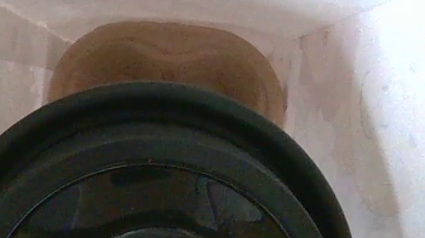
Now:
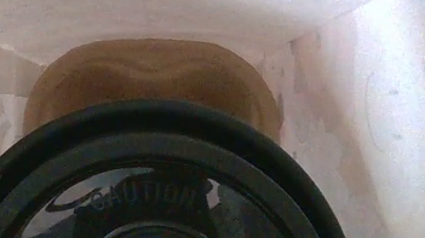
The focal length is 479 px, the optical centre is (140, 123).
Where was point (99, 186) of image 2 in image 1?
moved
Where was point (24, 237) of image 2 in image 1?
moved
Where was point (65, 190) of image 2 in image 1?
moved
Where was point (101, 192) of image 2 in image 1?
moved
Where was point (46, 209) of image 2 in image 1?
moved
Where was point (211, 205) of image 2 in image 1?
moved
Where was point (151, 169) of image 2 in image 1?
moved
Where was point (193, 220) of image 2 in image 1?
moved
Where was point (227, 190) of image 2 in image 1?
moved
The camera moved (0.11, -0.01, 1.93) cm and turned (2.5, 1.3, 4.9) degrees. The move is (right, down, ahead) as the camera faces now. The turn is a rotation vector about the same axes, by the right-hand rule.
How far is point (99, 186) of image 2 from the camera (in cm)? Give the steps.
Match in image 1: it moved, so can't triangulate
Estimated depth ≈ 7.6 cm
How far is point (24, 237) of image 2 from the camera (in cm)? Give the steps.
Match in image 1: it moved, so can't triangulate
Estimated depth ≈ 7.6 cm
